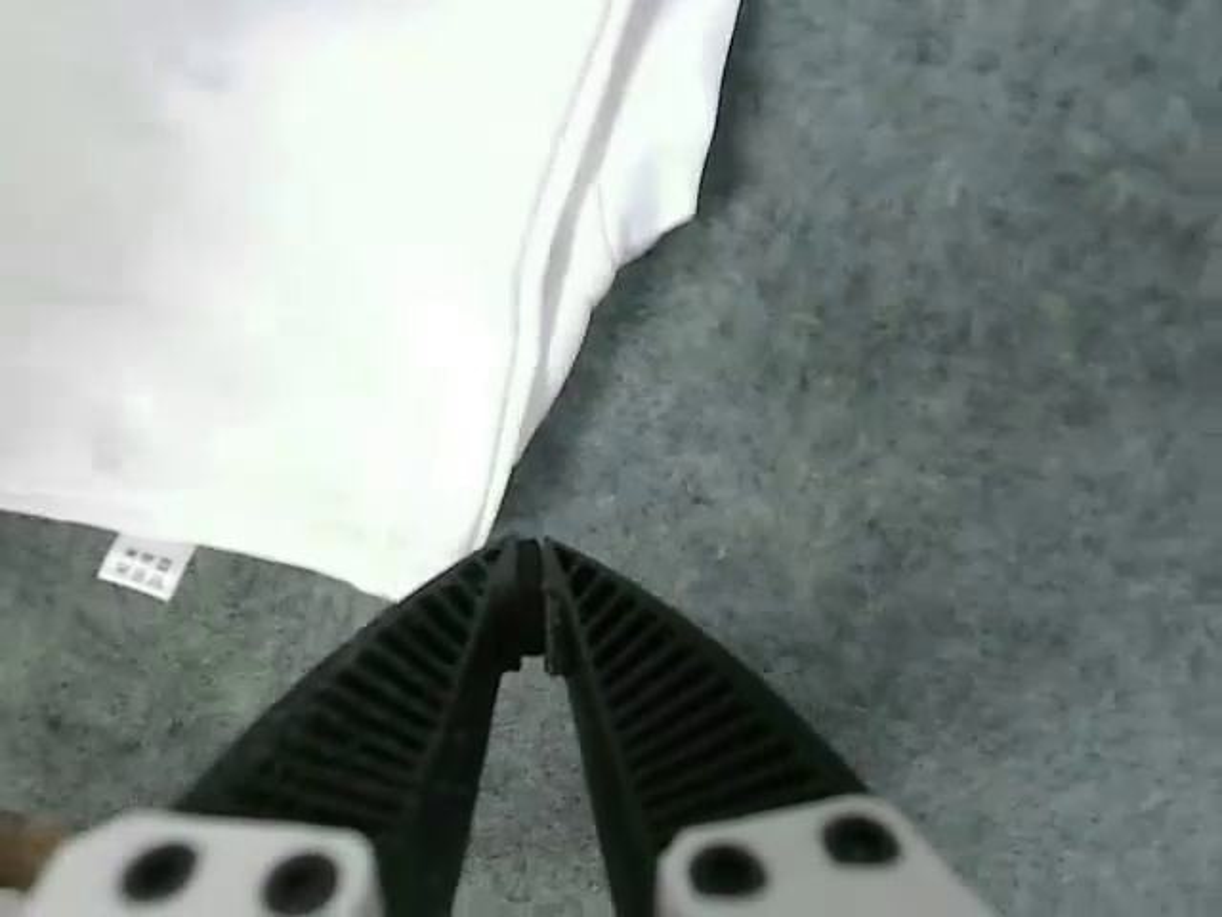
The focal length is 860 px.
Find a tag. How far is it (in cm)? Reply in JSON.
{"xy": [146, 564], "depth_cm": 18.7}
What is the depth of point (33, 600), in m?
0.191
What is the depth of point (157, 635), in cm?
19.4
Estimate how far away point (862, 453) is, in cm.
19.5
